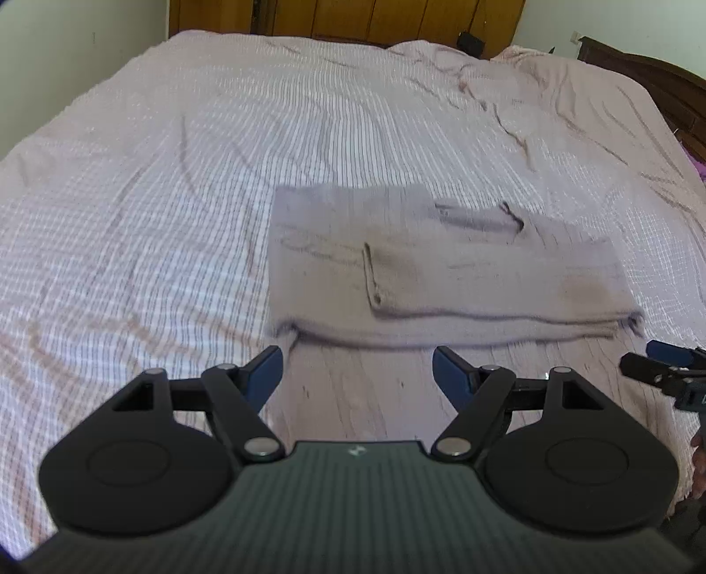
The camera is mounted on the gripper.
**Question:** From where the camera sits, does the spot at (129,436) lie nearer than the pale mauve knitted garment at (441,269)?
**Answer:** Yes

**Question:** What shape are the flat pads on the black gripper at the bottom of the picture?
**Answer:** They are broadly rounded, each with a circular mark on top.

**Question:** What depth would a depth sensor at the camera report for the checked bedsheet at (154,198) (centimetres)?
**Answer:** Around 32.0 cm

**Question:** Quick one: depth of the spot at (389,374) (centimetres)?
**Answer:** Around 24.6 cm

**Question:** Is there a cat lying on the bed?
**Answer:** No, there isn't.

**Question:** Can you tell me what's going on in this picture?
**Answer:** A partly folded, pale mauve garment lies on a bed with a light checked sheet, with a black two-fingered gripper in the foreground and part of another gripper at the right edge.

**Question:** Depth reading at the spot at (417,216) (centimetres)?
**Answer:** Around 37.6 cm

